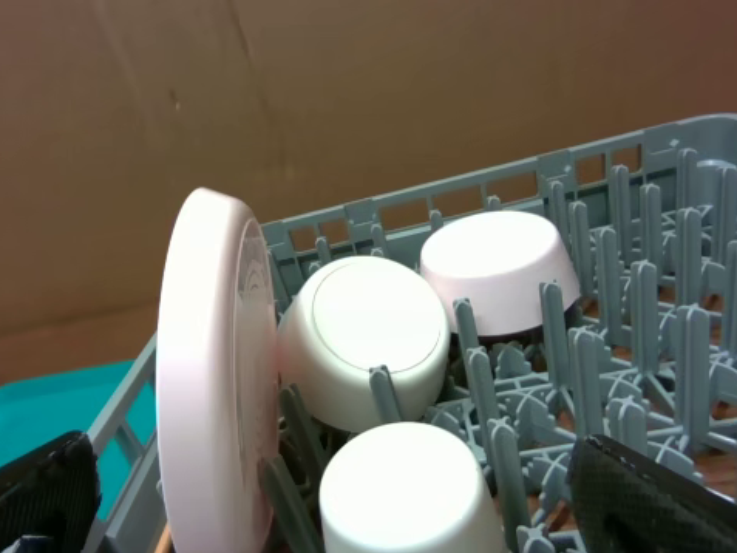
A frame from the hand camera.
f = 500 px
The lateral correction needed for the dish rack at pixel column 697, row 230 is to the right.
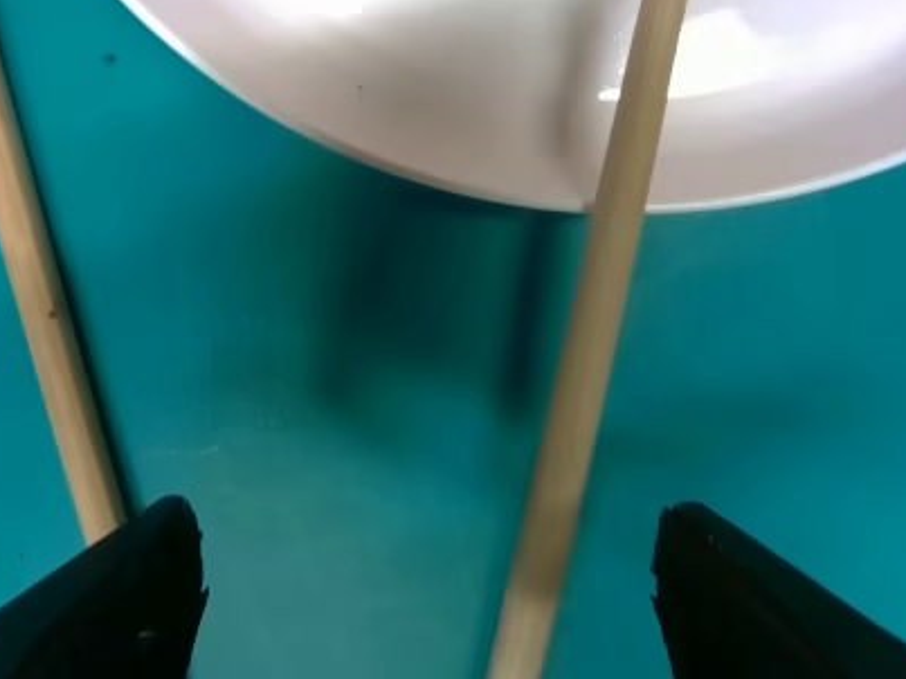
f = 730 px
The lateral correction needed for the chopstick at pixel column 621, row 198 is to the right.
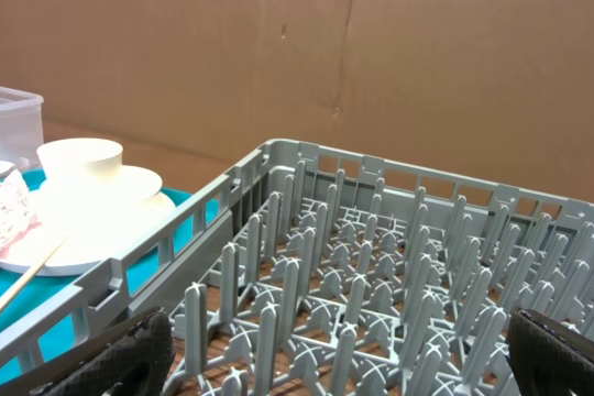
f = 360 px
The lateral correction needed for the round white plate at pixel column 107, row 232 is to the left.
